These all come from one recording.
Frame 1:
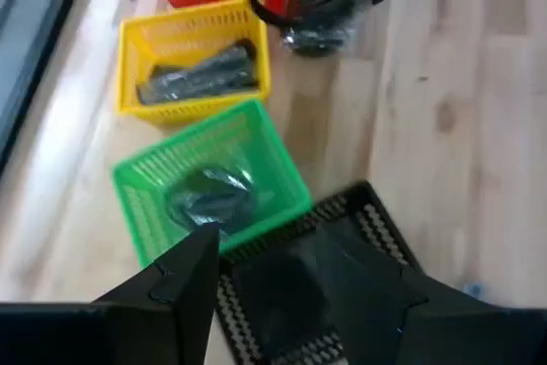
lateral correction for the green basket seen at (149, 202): 9.9 cm to the left.
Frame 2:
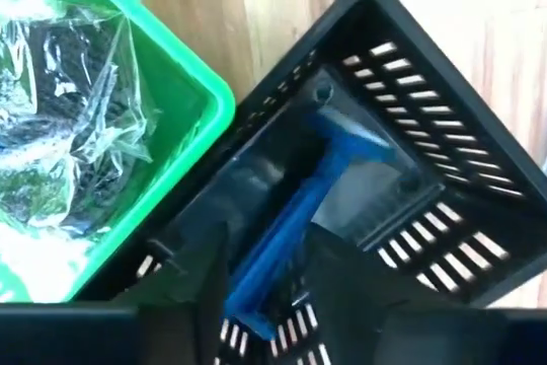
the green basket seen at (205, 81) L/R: Left.
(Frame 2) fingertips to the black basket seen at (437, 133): 7.6 cm.
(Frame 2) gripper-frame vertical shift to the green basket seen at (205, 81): 5.1 cm up.
